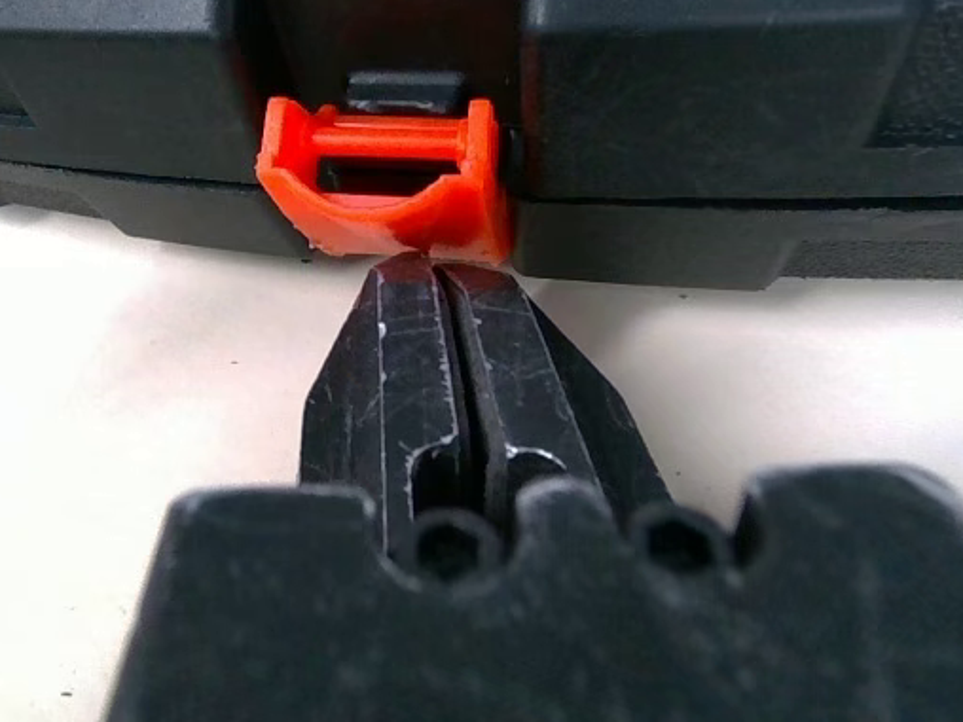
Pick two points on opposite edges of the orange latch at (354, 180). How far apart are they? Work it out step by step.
Physical span ≈ 2.7 cm
Edge pixels: (258, 179), (497, 182)
Span in the image = √((497 − 258)² + (182 − 179)²) = 239 px
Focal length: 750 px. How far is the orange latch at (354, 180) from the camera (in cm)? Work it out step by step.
Distance = focal length × physical span / span in the image = 750 × 2.7 / 239 = 8.5 cm
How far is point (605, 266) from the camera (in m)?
0.107
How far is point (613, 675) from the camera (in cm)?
4.2
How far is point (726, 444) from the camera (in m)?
0.100
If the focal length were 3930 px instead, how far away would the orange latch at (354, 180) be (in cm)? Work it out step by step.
Distance = focal length × physical span / span in the image = 3930 × 2.7 / 239 = 44.4 cm
